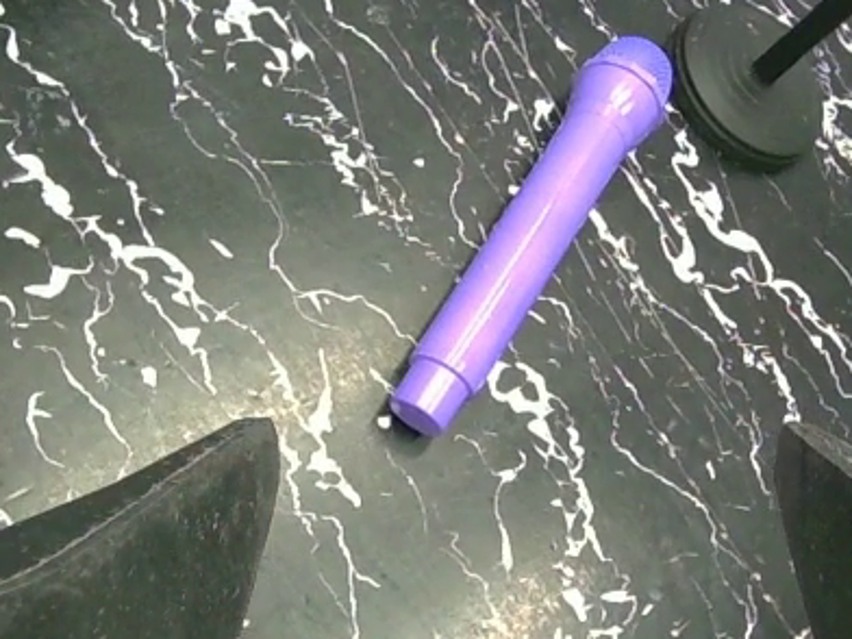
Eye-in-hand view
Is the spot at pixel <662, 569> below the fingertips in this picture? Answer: yes
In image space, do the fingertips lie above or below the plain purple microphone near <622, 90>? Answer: below
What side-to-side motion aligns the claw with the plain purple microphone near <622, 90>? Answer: 43mm right
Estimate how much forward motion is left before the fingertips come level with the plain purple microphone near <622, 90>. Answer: 274mm
